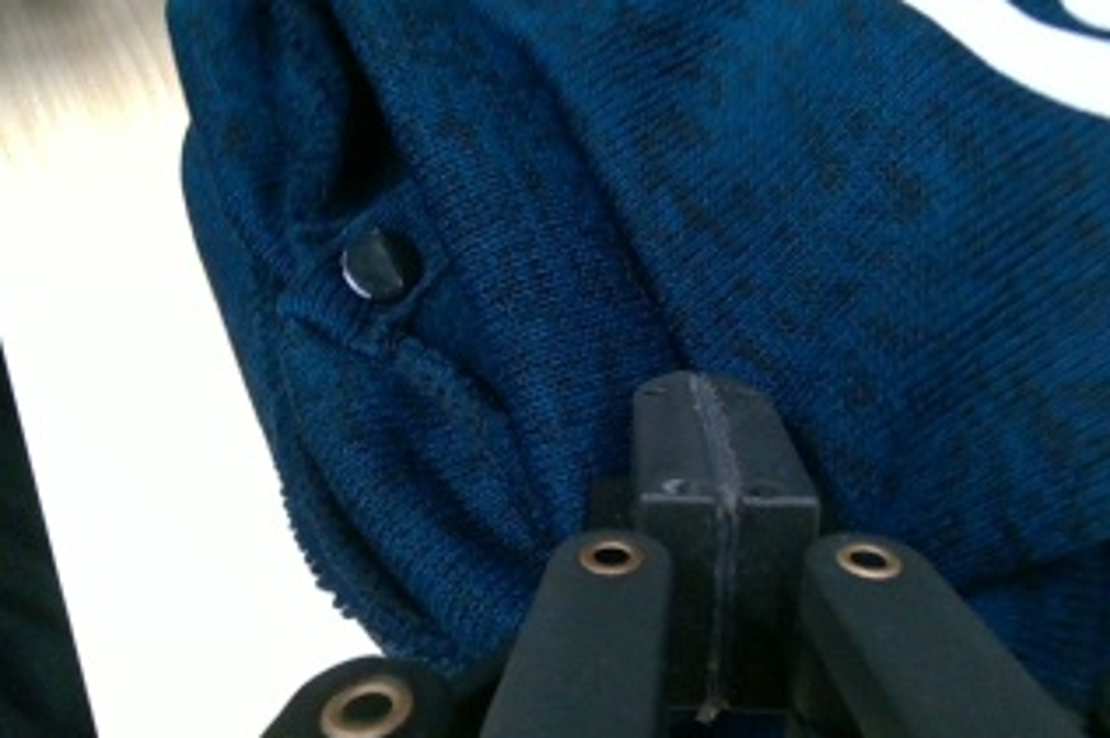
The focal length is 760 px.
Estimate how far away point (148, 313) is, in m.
0.177
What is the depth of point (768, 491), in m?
0.079
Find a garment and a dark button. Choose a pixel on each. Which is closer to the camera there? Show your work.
Garment: pixel (905, 271), depth ≈ 12.3 cm
Dark button: pixel (379, 260), depth ≈ 15.4 cm
Comparison: 12.3 < 15.4
Closer: garment
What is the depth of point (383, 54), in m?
0.158
